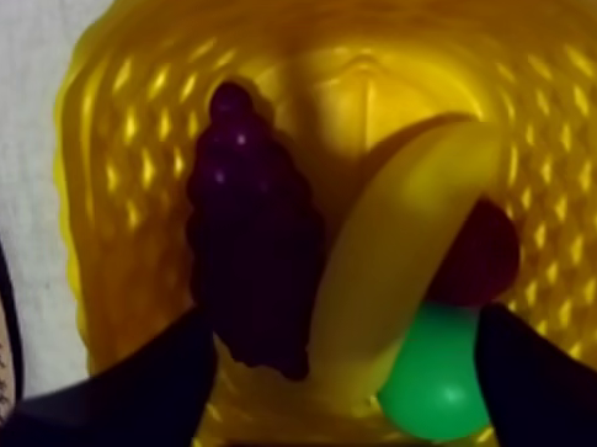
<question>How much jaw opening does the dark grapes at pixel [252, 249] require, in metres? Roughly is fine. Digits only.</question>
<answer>0.05</answer>
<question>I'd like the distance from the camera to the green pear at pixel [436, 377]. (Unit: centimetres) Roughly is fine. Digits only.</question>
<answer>19</answer>
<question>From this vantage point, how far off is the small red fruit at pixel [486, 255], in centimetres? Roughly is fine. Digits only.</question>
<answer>19</answer>
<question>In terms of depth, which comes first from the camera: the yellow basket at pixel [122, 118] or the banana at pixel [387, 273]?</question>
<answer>yellow basket</answer>
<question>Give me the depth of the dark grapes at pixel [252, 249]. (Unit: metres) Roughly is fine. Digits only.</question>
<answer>0.16</answer>
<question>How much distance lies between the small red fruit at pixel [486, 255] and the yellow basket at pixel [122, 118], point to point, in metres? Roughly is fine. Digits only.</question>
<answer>0.14</answer>
